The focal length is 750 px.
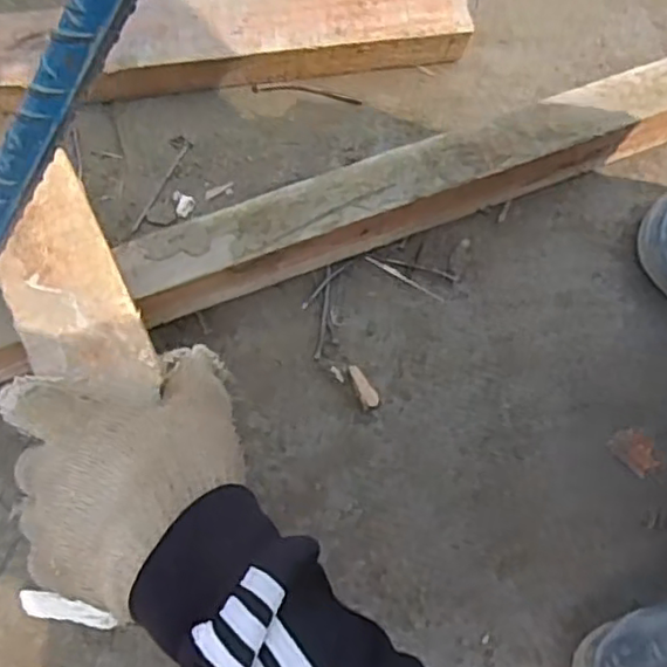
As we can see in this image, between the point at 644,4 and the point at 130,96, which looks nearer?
the point at 130,96

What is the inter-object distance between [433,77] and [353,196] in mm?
160

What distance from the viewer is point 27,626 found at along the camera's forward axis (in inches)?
17.69

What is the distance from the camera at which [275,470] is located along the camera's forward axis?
1.603ft

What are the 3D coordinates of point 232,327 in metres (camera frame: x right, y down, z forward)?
(-0.069, -0.005, 0.506)

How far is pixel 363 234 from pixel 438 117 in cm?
13.4

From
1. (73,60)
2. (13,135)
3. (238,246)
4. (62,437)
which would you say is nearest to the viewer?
(73,60)

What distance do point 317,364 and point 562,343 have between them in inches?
6.68

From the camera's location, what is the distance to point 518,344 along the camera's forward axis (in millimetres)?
527

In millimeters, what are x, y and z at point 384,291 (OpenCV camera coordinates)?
(34, -29, 521)

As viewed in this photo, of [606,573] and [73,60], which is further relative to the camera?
[606,573]

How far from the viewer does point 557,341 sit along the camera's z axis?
53.0 centimetres

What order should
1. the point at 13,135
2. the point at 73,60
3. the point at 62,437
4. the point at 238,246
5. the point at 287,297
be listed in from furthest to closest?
the point at 287,297 → the point at 238,246 → the point at 62,437 → the point at 13,135 → the point at 73,60

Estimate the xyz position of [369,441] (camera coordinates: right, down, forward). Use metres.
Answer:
(0.023, 0.071, 0.499)

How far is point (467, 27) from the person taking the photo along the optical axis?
21.12 inches

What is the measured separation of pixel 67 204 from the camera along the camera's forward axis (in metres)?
0.400

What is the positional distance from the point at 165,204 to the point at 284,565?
0.306 meters

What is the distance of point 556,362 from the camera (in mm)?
526

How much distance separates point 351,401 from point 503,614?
6.34 inches

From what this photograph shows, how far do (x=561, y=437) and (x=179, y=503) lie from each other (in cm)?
29.3

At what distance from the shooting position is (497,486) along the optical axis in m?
0.502

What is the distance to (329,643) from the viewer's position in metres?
0.284

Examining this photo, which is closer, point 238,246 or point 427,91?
point 238,246
